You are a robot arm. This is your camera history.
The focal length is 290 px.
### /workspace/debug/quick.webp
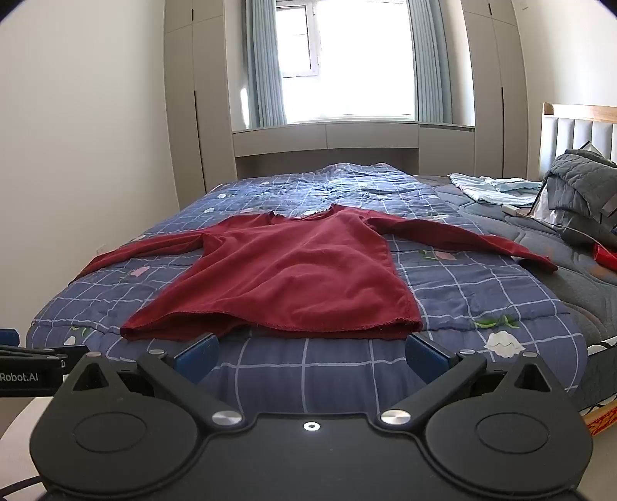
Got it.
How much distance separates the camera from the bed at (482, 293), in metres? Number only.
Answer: 0.35
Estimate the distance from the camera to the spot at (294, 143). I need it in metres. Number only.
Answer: 2.00
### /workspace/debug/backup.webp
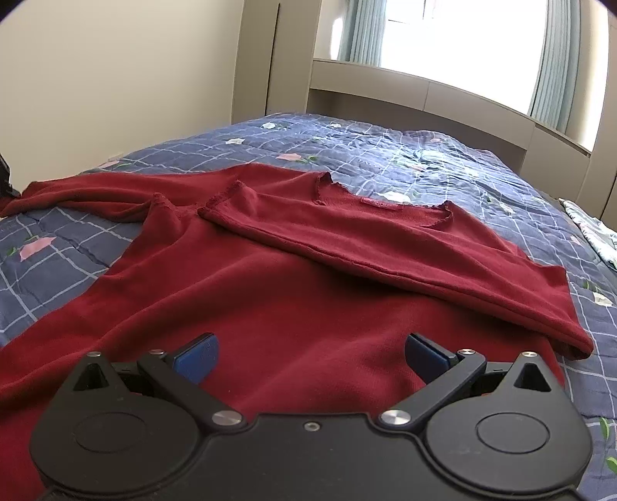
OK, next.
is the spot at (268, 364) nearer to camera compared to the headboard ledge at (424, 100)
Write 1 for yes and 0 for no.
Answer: 1
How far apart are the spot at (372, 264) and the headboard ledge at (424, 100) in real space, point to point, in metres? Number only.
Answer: 1.62
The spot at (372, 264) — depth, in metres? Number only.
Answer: 0.22
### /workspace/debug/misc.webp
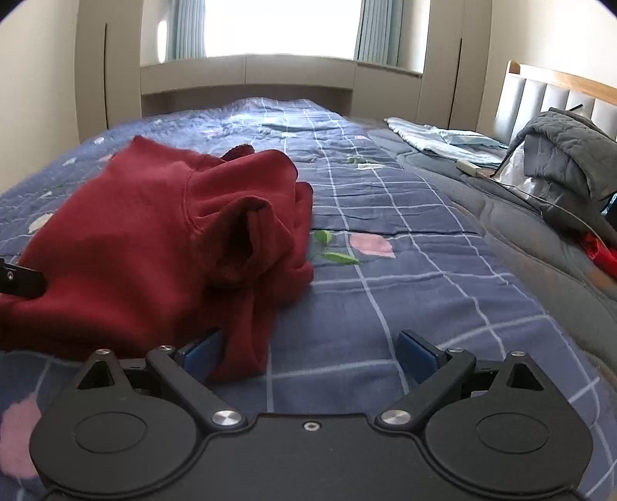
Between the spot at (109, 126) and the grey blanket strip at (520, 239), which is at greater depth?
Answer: spot at (109, 126)
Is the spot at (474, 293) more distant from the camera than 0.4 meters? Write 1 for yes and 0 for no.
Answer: 0
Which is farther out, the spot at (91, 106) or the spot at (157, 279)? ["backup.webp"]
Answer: spot at (91, 106)
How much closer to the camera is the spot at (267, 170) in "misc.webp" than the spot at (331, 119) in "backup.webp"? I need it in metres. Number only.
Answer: 0.87
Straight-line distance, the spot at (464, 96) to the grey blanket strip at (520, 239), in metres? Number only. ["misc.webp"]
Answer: 1.93
